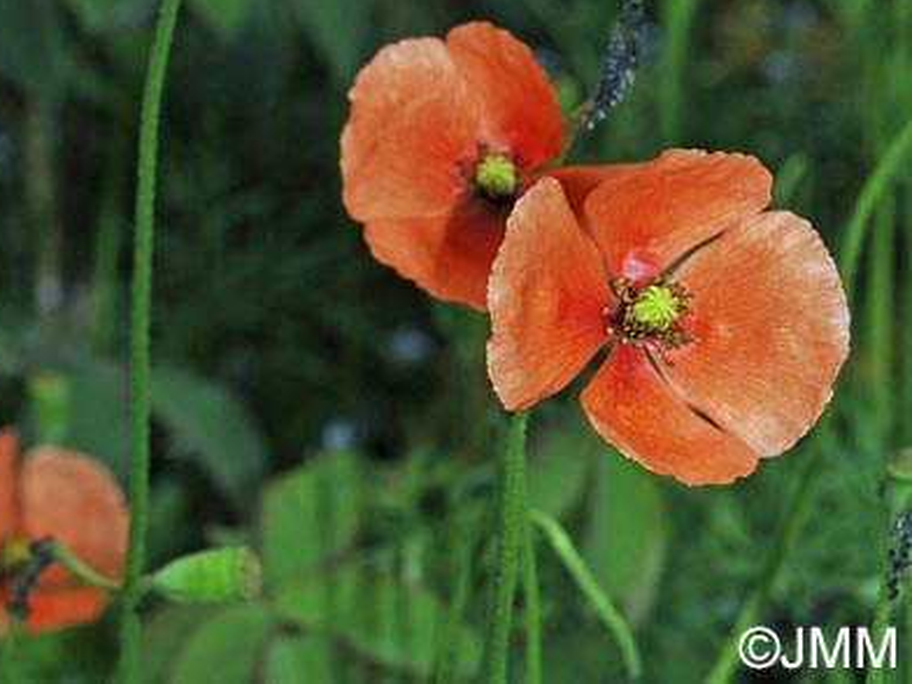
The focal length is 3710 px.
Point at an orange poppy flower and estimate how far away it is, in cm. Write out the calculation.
Position in the image: (671, 312)
Edge pixels: (499, 257), (838, 368)
Apparent size = √((838 − 499)² + (368 − 257)²) = 357 px
Actual size ≈ 4.3 cm
Depth = focal length × actual size / apparent size = 3710 × 4.3 / 357 = 44.7 cm
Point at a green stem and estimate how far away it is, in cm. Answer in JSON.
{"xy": [147, 133], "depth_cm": 46.0}
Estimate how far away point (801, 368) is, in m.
0.444
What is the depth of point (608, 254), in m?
0.454
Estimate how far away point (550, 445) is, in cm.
65.2
